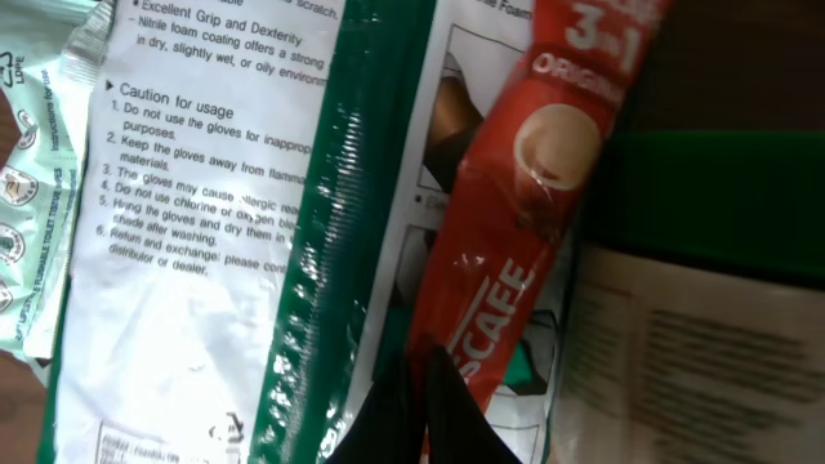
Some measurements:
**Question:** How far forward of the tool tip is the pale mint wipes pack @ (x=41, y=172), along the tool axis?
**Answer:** About 4.3 centimetres.

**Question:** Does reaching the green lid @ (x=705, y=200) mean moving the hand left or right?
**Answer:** Right.

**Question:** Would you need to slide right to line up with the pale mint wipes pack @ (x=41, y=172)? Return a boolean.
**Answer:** False

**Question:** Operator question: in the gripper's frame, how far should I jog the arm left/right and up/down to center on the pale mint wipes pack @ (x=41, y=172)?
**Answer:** Left: 10.6 centimetres, up: 3.7 centimetres.

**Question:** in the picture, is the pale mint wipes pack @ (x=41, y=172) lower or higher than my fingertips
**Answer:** Higher.

